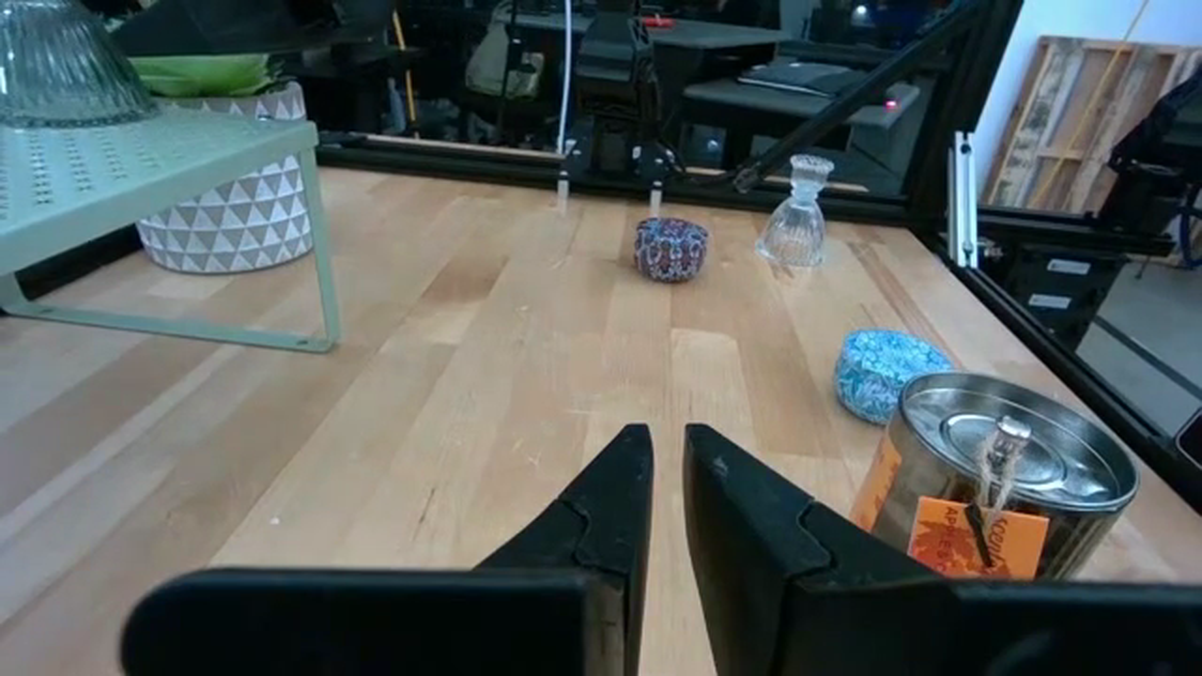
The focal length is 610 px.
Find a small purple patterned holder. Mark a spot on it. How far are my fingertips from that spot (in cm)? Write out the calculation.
Where the fingertips would meet: pixel (662, 450), depth: about 11.0 cm
Small purple patterned holder: pixel (673, 241), depth: about 50.6 cm
Ahead = object depth - fingertip depth = 50.6 - 11.0 = 39.6 cm
Right of the fingertips: about 4.5 cm
Down from the fingertips: about -10.5 cm
Total distance = sqrt(ahead^2 + right^2 + down^2) = sqrt(39.6^2 + 4.5^2 + (-10.5)^2) = 41.2 cm
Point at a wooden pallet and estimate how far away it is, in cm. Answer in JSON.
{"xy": [1037, 160], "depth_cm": 343.6}
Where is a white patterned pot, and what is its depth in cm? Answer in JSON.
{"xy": [235, 231], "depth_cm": 45.5}
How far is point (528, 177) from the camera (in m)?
0.739
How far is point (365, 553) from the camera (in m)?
0.260
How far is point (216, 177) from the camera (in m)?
0.263
